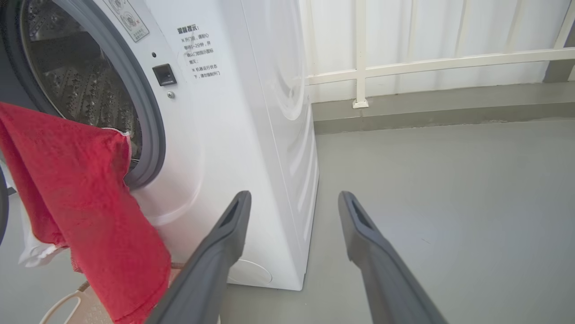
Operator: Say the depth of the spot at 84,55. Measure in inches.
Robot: Looks like 18.9 in.
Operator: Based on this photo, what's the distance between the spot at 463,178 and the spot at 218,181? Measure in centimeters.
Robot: About 67.2 cm.
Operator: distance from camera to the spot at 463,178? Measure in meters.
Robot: The depth is 0.606 m.
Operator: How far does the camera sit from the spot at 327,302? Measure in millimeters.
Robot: 417 mm, roughly.
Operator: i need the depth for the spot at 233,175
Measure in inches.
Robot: Looks like 11.0 in.
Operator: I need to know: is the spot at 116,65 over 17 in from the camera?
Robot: nope
